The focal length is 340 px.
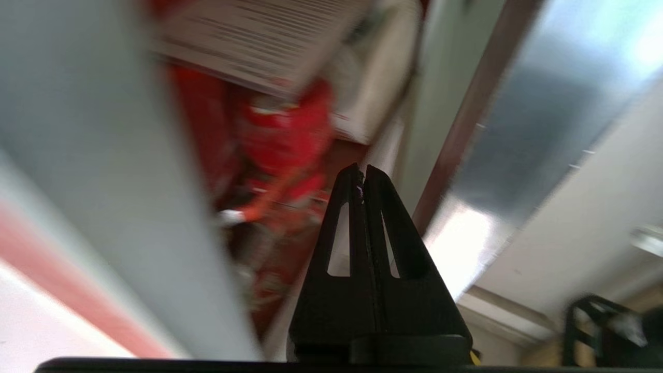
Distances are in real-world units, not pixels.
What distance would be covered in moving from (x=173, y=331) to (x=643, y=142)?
90.0cm

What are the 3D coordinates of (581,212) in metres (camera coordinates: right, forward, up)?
(0.631, 0.846, -0.063)

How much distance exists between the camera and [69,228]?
0.110 metres

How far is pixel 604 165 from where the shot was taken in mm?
742

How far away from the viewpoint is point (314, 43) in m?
0.291

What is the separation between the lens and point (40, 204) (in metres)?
0.099

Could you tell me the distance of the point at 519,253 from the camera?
1.037m

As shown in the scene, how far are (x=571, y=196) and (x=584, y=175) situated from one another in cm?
7.2

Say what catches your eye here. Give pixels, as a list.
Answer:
- thin whitish inspection card (258, 41)
- red valve (285, 129)

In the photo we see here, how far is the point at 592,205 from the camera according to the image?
32.55 inches

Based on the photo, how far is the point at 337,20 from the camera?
323 mm

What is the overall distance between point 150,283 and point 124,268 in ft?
0.073

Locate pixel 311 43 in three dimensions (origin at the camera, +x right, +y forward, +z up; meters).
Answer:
(-0.018, 0.290, 0.124)

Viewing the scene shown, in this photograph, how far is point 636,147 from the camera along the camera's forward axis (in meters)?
0.697

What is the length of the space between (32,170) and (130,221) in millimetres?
41
